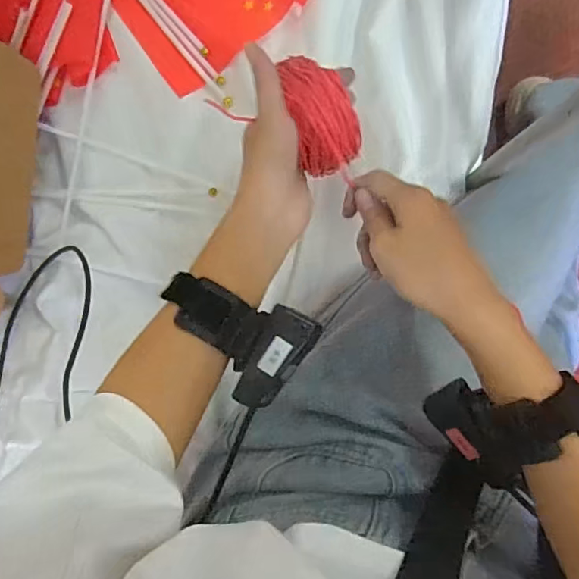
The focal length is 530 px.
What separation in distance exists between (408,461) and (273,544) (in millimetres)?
128

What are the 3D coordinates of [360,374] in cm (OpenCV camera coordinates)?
(5.4, 6.6, 41.6)

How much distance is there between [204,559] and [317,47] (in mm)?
447

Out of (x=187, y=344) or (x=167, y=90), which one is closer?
(x=187, y=344)

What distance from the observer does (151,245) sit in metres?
0.512

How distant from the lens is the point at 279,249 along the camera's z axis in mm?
360

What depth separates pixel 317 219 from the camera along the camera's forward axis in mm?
503

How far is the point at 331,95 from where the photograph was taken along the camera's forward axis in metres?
0.367

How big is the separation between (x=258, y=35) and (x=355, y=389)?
0.347 meters

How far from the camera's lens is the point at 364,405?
0.407m

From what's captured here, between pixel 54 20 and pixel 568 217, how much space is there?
20.11 inches

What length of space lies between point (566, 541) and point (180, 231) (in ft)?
1.269

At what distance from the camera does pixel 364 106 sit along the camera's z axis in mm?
495

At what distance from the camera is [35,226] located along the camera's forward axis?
1.712ft

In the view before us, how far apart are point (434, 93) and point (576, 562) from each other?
38.1cm

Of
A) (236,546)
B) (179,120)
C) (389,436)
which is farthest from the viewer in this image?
(179,120)

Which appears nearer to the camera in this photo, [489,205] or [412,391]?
[412,391]

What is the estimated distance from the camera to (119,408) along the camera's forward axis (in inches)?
12.17

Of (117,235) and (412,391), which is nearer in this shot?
(412,391)

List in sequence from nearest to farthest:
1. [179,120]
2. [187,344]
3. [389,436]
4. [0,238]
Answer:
[187,344] < [389,436] < [0,238] < [179,120]

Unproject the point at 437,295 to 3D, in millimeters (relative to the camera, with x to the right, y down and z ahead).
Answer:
(88, 3, 325)

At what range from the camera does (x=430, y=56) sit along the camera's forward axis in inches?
19.45

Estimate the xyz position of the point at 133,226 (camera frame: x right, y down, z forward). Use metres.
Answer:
(-0.154, -0.062, 0.514)
